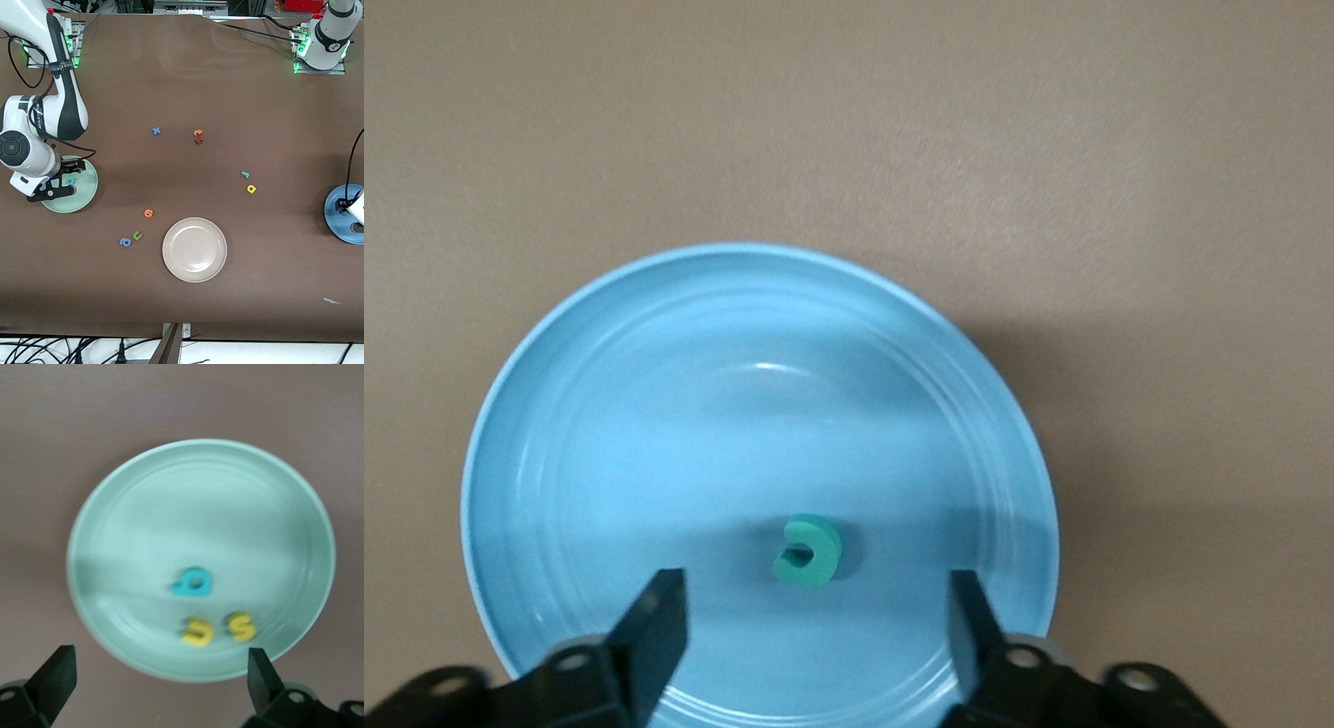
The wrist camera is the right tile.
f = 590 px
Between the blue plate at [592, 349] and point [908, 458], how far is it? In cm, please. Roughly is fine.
11 cm.
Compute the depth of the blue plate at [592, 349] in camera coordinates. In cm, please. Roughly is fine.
20 cm.
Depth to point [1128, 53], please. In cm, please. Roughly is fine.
18 cm.
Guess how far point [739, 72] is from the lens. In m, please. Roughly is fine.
0.20 m.
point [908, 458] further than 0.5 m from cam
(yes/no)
No.
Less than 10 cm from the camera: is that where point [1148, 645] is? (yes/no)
No.
